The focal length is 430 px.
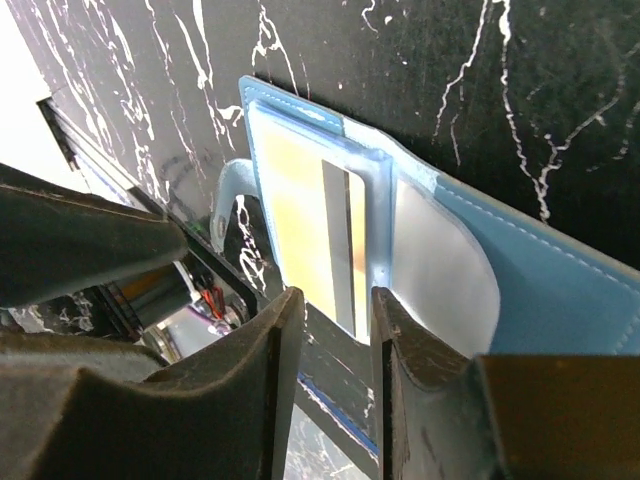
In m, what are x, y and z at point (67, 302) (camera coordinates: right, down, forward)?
(-0.169, 0.042, 0.305)

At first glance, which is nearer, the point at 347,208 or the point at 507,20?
the point at 507,20

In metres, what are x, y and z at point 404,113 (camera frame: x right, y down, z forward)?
(0.024, -0.036, 0.122)

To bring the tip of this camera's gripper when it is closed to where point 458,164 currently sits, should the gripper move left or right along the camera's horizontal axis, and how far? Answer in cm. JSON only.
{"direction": "right", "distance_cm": 3.3}

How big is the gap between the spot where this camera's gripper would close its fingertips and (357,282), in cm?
2.4

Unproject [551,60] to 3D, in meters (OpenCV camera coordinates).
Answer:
(0.047, -0.037, 0.085)

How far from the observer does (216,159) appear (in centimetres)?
23.9

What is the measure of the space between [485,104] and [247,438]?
88mm

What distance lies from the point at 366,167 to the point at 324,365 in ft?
0.577

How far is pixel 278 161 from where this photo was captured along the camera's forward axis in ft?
0.571

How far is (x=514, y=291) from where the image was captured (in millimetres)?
114

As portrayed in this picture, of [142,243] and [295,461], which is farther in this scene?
[295,461]

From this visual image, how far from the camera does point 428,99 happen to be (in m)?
0.113

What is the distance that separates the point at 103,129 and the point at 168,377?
0.381 m

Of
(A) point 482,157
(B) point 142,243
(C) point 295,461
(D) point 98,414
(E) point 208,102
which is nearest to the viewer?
(D) point 98,414

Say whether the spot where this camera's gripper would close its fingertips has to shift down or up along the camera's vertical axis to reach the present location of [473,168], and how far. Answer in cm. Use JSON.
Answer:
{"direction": "up", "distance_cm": 3.8}

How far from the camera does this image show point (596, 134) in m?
0.085

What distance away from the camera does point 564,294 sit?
0.335 feet

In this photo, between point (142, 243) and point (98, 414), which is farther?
point (142, 243)

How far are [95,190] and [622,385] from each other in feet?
2.111

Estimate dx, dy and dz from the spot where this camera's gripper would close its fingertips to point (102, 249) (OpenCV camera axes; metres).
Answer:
(-0.077, -0.016, 0.002)

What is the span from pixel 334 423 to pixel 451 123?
0.846 feet

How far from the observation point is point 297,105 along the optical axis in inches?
6.10

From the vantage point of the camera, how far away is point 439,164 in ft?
0.397

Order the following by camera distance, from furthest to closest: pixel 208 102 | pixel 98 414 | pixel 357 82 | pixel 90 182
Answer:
pixel 90 182
pixel 208 102
pixel 357 82
pixel 98 414

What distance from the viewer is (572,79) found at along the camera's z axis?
8.3cm

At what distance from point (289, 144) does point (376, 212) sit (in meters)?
0.044
